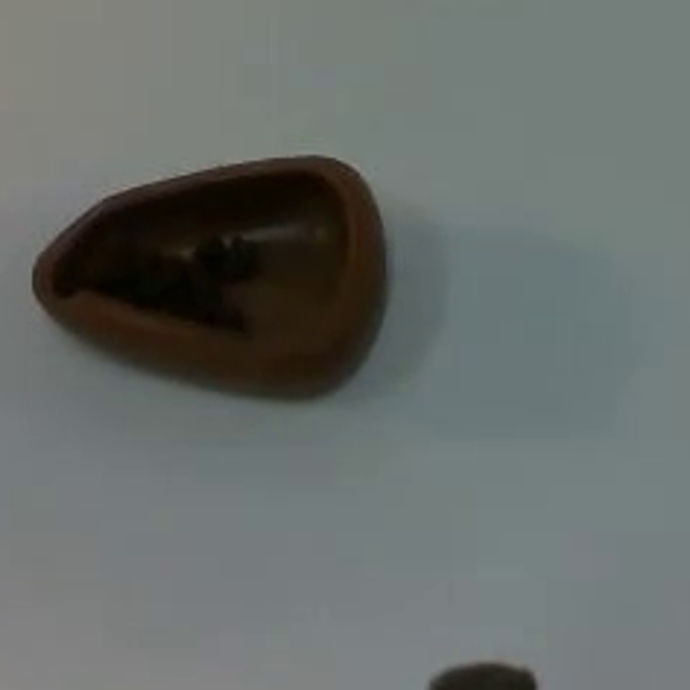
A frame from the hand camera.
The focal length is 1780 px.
[request] Please, the length of the cup?
[reply] 9.7 cm
